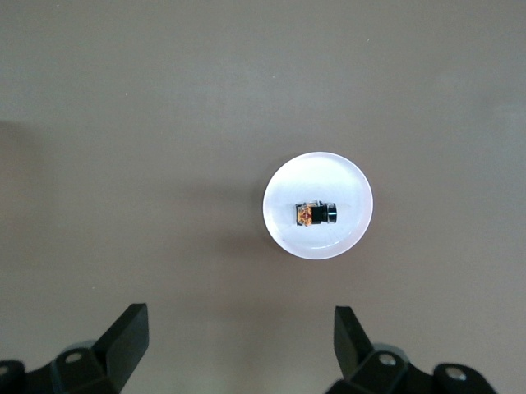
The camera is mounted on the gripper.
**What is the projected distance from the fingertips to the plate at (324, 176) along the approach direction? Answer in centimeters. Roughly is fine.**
approximately 38 centimeters

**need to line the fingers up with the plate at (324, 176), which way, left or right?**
right

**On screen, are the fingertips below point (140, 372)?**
no

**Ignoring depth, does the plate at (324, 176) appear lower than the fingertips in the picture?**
no

